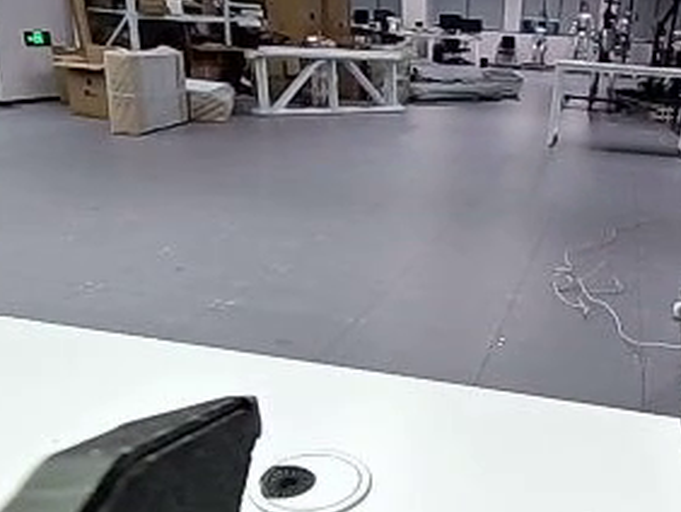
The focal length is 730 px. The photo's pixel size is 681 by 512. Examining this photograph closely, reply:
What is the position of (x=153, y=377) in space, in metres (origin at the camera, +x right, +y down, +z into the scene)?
(-0.118, 0.078, 0.482)

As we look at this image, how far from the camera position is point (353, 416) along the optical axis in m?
0.43

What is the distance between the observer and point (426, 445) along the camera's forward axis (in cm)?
39.8

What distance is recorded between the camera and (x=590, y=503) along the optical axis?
34.1 cm

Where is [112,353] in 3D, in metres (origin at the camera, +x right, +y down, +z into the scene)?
(-0.152, 0.068, 0.519)

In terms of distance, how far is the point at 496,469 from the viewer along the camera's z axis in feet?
1.22

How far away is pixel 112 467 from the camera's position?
7.1cm

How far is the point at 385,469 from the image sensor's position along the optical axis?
1.231ft

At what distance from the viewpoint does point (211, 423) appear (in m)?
0.09

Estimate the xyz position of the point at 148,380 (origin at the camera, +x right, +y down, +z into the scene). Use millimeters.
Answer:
(-120, 79, 478)

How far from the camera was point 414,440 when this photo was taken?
0.40m

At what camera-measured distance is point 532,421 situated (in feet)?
1.38
